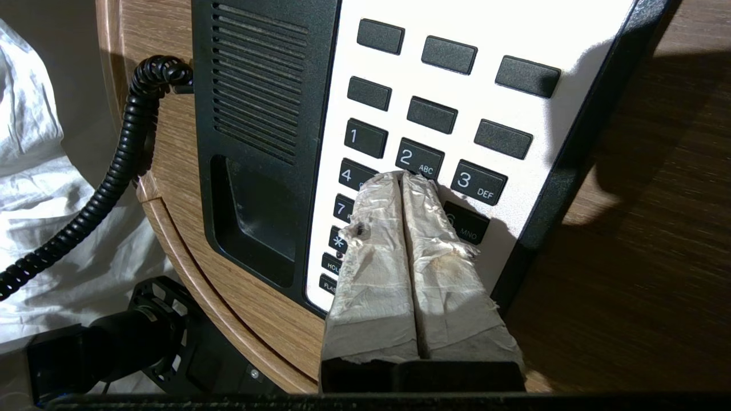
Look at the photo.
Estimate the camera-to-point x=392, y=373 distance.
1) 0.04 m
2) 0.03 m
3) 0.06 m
3
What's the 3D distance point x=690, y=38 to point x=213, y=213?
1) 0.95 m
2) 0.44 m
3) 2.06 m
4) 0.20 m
4
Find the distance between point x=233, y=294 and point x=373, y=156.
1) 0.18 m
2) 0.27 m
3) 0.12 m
1
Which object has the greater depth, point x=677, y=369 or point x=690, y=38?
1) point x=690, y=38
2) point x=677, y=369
2
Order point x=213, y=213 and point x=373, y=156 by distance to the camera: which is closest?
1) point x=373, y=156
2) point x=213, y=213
1
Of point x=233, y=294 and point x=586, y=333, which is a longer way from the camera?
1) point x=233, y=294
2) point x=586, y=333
1
